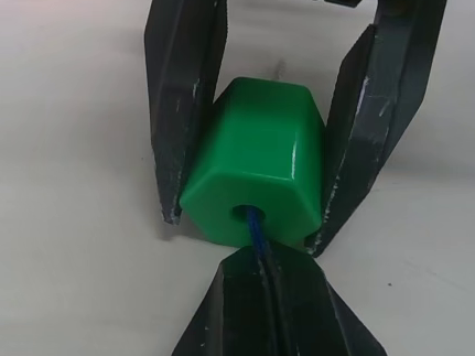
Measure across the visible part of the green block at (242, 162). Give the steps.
Actual span ≈ 2.7 cm
Endpoints: (196, 161), (319, 164)
Span in pixels = √((319 - 196)² + (164 - 161)²) = 123 px
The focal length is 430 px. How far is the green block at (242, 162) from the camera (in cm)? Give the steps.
Depth = focal length × actual span / span in pixels = 430 × 2.7 / 123 = 9.4 cm
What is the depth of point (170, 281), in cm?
9.9
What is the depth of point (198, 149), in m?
0.10
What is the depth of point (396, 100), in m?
0.09
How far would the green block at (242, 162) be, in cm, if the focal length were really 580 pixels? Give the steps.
Depth = focal length × actual span / span in pixels = 580 × 2.7 / 123 = 12.7 cm
